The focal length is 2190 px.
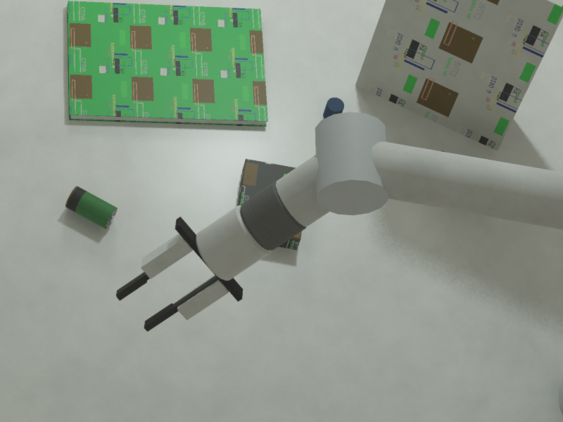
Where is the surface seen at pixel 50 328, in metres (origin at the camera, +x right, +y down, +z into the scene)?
(-0.242, 0.123, 2.283)

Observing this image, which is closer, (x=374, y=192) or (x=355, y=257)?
(x=374, y=192)

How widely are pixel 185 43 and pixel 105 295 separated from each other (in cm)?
32.9

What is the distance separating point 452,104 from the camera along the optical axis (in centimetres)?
244.4

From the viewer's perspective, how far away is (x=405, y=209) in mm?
2424

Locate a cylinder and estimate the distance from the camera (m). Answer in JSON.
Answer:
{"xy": [333, 107], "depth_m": 2.444}

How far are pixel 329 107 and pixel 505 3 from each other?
27.1cm

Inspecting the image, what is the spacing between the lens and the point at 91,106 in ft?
7.902

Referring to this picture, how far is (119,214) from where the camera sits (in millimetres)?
2362

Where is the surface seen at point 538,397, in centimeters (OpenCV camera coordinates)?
(27.5, 20.0, 233.7)

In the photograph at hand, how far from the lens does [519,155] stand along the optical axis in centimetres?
248.3

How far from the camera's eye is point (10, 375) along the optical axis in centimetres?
225.0

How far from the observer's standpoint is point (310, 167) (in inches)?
81.19

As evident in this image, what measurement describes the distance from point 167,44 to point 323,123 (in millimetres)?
444

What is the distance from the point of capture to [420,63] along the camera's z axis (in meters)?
2.409

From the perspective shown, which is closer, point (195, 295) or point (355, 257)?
point (195, 295)

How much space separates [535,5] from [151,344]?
1.750 ft

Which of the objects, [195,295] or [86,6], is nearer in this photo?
[195,295]
